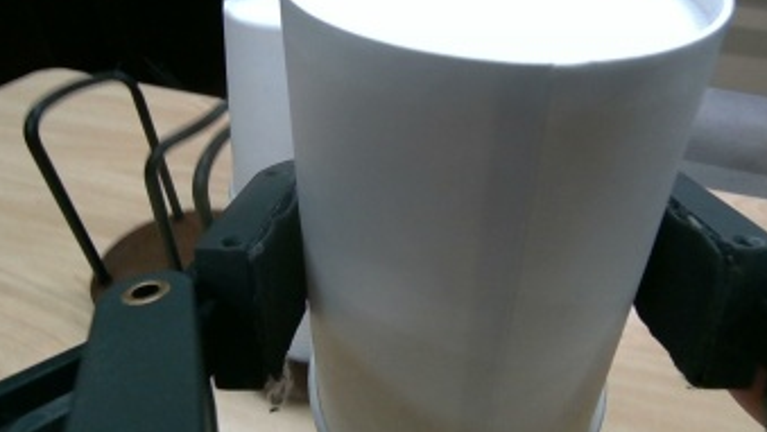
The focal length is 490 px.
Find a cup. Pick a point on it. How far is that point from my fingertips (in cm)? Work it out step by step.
Where the fingertips would meet: at (462, 193), depth ~ 11.2 cm
Cup: at (489, 175), depth ~ 5.2 cm
Forward = object depth - fingertip depth = 5.2 - 11.2 = -6.0 cm
Right of the fingertips ~ -0.2 cm
Down from the fingertips ~ -0.5 cm
Distance = sqrt(forward**2 + right**2 + down**2) = sqrt((-6.0)**2 + (-0.2)**2 + (-0.5)**2) = 6.0 cm
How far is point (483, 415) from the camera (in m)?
0.073
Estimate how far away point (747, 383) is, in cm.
7.2
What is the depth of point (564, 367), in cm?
7.1
